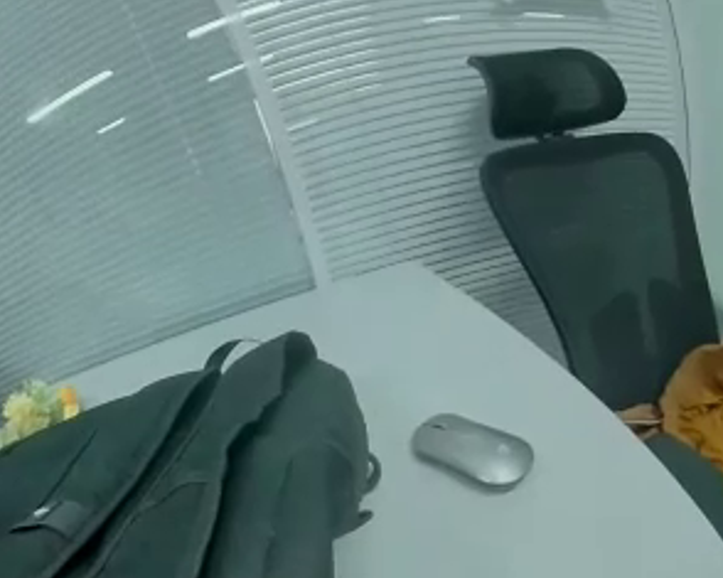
the spot at pixel <1, 370> z distance from camera: 0.658 m
the spot at pixel <429, 571> or the spot at pixel <11, 301> nearer camera: the spot at pixel <429, 571>
measured depth of the spot at pixel <35, 397>: 0.464 m
direct distance the spot at pixel <11, 301>–the spot at pixel <30, 143>: 0.372 m
the spot at pixel <168, 202>–the spot at pixel <1, 370> distance: 0.645 m
depth at the spot at pixel <30, 143>: 0.588 m
depth reading for the spot at pixel <168, 202>: 0.712 m
lens-to-spot at pixel <343, 161> distance: 0.790 m
